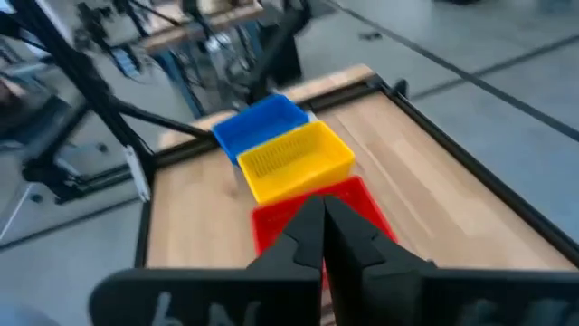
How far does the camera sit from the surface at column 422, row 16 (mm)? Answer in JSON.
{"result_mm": 3120}
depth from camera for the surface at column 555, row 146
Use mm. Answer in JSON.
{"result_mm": 1546}
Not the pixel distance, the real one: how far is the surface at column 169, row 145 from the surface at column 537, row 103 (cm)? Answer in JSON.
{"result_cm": 214.5}
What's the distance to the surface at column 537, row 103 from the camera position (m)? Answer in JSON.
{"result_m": 1.808}
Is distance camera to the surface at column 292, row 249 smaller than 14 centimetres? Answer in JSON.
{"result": true}
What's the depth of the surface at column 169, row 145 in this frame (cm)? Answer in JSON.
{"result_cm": 95.8}
